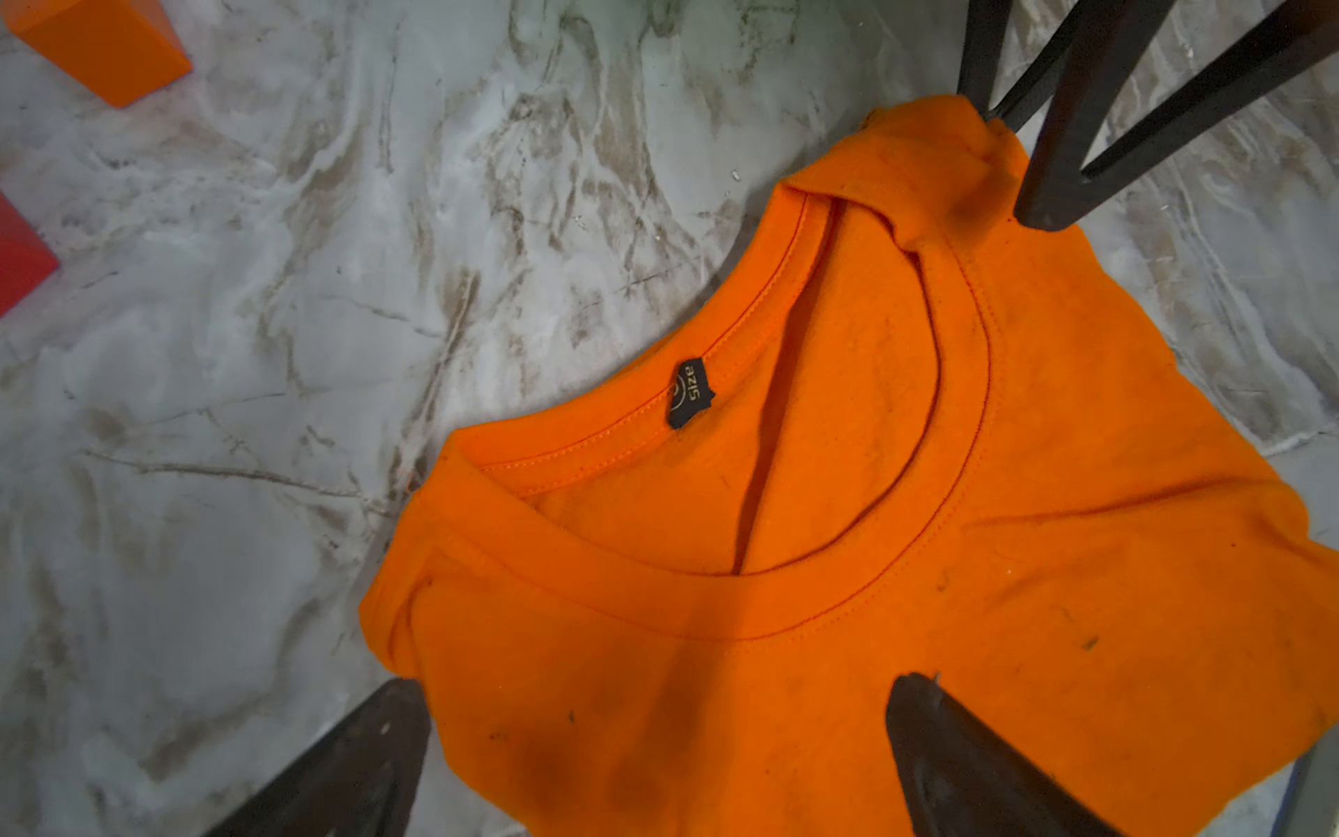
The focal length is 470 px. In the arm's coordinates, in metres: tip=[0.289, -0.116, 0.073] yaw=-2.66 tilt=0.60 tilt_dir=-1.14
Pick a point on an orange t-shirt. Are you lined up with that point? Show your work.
Orange t-shirt: at (955, 489)
Going straight down, the gripper lands at: (659, 635)
Gap right in the image ≈ 0.095 m
Gap up in the image ≈ 0.039 m
Image right, in the arm's axes = (cos(yaw), sin(yaw)) = (cos(-2.66), sin(-2.66)) = (-0.886, -0.463)
Image up, in the arm's axes = (-sin(yaw), cos(yaw)) = (0.463, -0.886)
Move = gap right × image right + gap up × image up = 0.095 × (-0.886, -0.463) + 0.039 × (0.463, -0.886) = (-0.066, -0.079) m
New position = tip + move = (0.289, -0.116) + (-0.066, -0.079) = (0.223, -0.195) m
Length of the move = √((-0.066)² + (-0.079)²) = 0.103 m
Lined up (within 0.02 m)? 0.103 ≥ 0.02, so no
